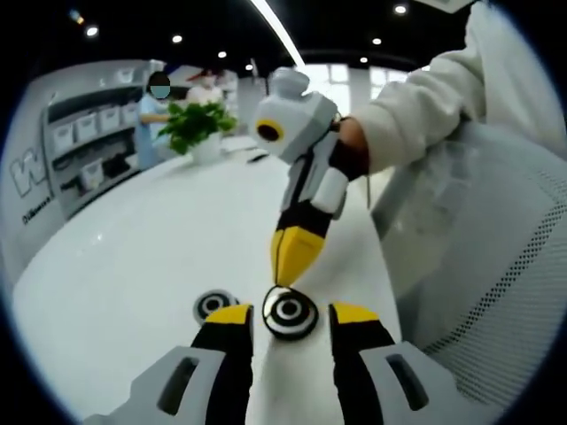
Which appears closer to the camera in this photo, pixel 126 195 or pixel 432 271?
pixel 432 271

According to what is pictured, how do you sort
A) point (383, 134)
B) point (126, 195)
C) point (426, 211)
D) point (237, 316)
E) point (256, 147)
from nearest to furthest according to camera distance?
point (237, 316) → point (383, 134) → point (426, 211) → point (126, 195) → point (256, 147)

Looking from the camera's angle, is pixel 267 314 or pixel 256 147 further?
pixel 256 147

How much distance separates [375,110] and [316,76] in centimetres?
502.2

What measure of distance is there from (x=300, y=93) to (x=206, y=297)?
203 millimetres

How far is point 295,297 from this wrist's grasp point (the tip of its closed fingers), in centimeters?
3.4

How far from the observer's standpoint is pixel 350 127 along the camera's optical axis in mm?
161

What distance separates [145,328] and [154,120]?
67.55 inches

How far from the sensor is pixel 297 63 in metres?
3.592

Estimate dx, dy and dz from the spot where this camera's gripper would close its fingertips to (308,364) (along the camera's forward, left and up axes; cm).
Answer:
(-0.5, -1.2, -5.3)

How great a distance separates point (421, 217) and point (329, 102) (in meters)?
0.192

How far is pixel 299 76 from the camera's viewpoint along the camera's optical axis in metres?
0.136

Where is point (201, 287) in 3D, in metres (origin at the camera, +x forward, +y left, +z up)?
(0.183, 0.096, -0.077)

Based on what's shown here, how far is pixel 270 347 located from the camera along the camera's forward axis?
0.126 meters

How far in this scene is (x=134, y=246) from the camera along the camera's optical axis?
0.252m

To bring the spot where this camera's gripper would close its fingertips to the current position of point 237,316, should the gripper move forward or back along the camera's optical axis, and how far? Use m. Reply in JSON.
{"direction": "back", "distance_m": 0.027}

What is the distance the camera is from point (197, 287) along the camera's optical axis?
0.183 meters

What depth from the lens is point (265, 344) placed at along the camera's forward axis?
128 mm

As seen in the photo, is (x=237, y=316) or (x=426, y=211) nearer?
(x=237, y=316)

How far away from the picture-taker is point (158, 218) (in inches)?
13.27

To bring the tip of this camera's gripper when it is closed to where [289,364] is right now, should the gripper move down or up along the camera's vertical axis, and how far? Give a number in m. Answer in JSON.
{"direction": "down", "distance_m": 0.053}

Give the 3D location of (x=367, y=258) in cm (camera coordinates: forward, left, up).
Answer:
(20.6, -9.4, -4.9)

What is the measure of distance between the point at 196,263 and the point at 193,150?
2.251 feet

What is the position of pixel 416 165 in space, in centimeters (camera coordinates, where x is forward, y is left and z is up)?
(22.5, -19.1, 7.8)

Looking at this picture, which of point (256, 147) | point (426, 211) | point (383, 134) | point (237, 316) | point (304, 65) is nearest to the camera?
point (237, 316)

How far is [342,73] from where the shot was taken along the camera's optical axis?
358.5cm

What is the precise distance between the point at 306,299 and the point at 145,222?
1.226 feet
